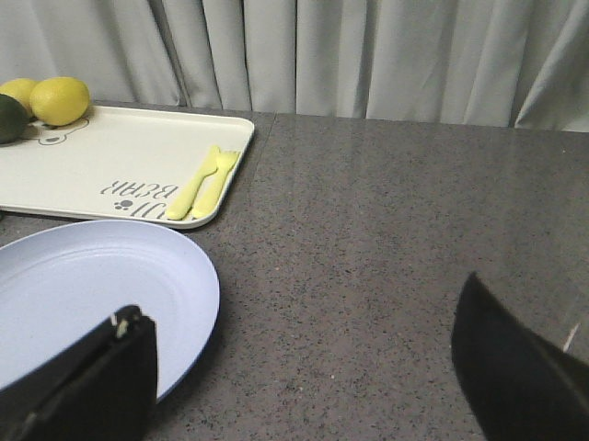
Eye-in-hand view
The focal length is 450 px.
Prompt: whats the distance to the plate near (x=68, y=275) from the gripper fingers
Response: 36.6 centimeters

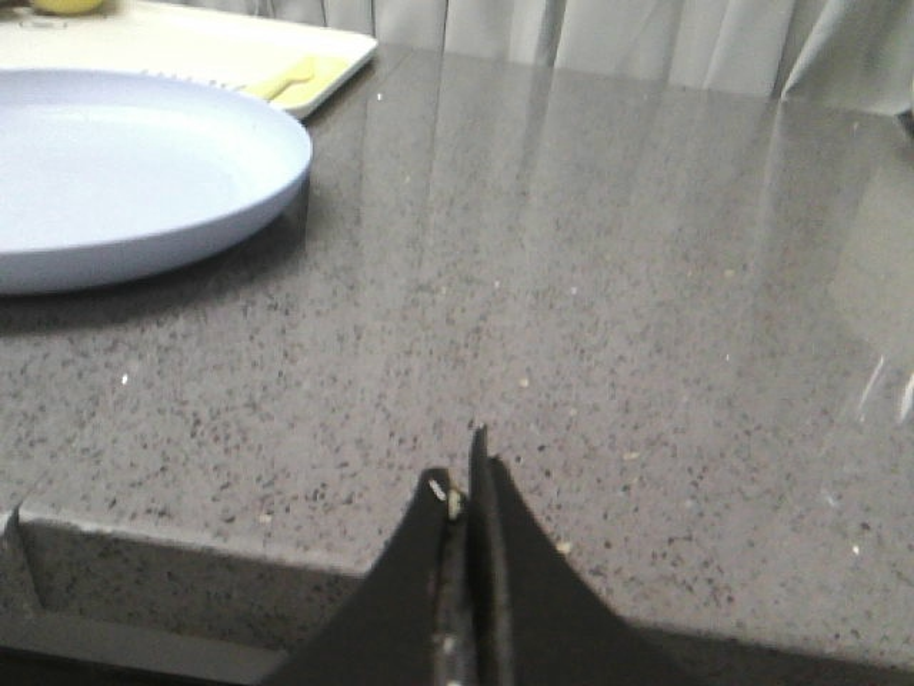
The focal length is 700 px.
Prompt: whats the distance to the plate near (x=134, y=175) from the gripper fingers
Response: 31.1 centimeters

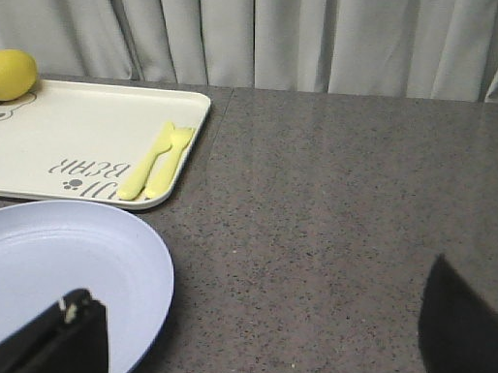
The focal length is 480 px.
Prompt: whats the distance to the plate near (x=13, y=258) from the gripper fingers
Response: 36.6 centimeters

